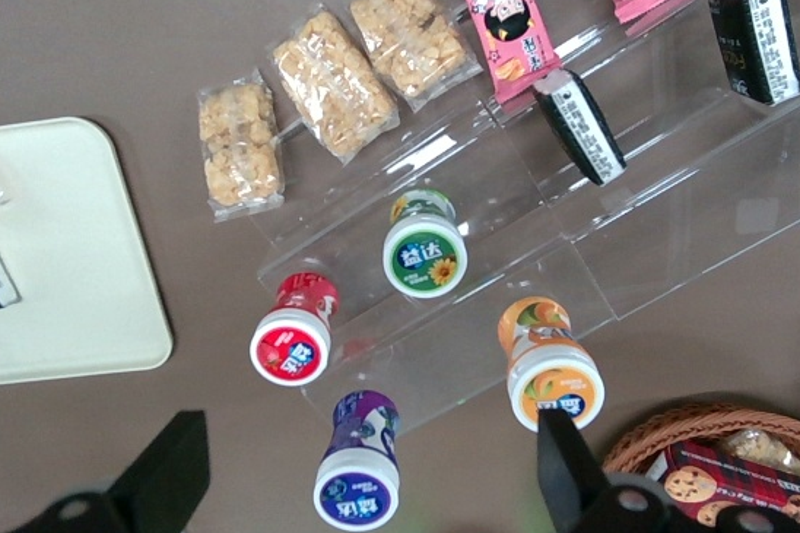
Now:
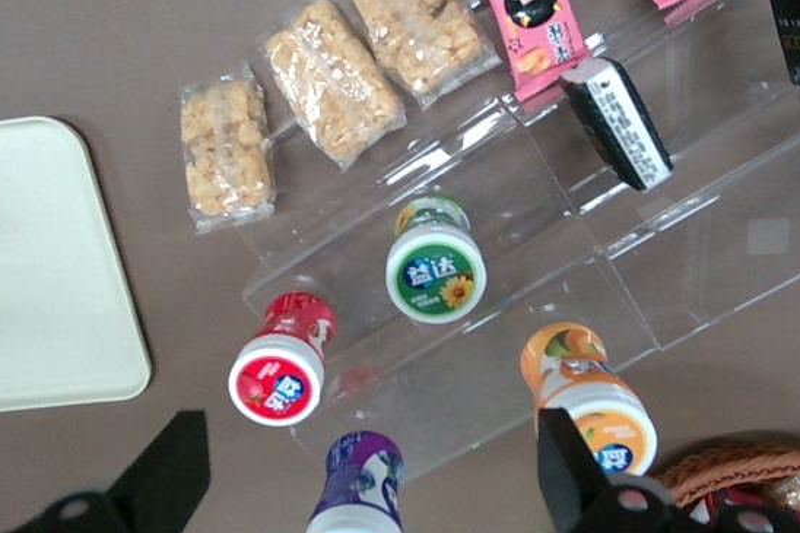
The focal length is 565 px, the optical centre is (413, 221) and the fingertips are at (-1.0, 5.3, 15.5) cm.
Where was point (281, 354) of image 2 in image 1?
[294, 324]
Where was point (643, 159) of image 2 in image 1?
[600, 159]
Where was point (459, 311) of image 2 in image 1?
[444, 288]
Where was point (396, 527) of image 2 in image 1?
[393, 467]
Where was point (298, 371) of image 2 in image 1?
[309, 339]
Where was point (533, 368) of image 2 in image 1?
[507, 335]
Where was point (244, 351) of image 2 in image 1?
[262, 322]
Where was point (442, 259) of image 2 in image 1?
[429, 244]
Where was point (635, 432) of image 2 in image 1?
[586, 385]
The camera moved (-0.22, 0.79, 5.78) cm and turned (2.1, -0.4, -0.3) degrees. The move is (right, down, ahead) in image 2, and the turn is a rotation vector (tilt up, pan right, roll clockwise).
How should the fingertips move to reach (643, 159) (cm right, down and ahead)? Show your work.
Match in image 1: (600, 159)
Lens distortion: small
With the camera's turn undone = (600, 159) rotated by (-2.1, 0.4, 0.3) degrees = (604, 181)
Shift in x = 604 - 643 = -39 px
Pixels from centre = 604 - 413 = 191 px
Depth = (focal length * move right - pixels from centre * move ahead) / shift = (565 * (-0.22) - 191 * 5.78) / (-39) = (-124.3 - 1103.98) / (-39) = -1228.28 / (-39) = 31.5 cm
Right of the camera = (x - centre x) * depth / focal length = (643 - 413) * 31.5 / 565 = 12.8 cm
Down from the camera = (y - centre y) * depth / focal length = (159 - 221) * 31.5 / 565 = -3.5 cm
Offset = (right, down, depth) - fingertips = (12.8, -3.5, 31.5) - (-1.0, 5.3, 15.5) = (13.8, -8.8, 16.0) cm
If I closed now, would that point be between the fingertips? no
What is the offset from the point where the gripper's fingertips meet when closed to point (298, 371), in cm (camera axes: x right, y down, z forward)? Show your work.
Match in image 1: (309, 339)
Lens distortion: small
With the camera's turn undone = (309, 339) rotated by (-2.1, 0.4, 0.3) degrees = (312, 360)
Shift in x = 312 - 298 = 14 px
Pixels from centre = 312 - 413 = -101 px
Depth = (focal length * move right - pixels from centre * move ahead) / shift = (565 * (-0.22) - (-101) * 5.78) / 14 = (-124.3 - (-583.78)) / 14 = 459.48 / 14 = 32.8 cm
Right of the camera = (x - centre x) * depth / focal length = (298 - 413) * 32.8 / 565 = -6.7 cm
Down from the camera = (y - centre y) * depth / focal length = (371 - 221) * 32.8 / 565 = 8.7 cm
Offset = (right, down, depth) - fingertips = (-6.7, 8.7, 32.8) - (-1.0, 5.3, 15.5) = (-5.7, 3.4, 17.3) cm
If I closed now, would that point be between the fingertips? no
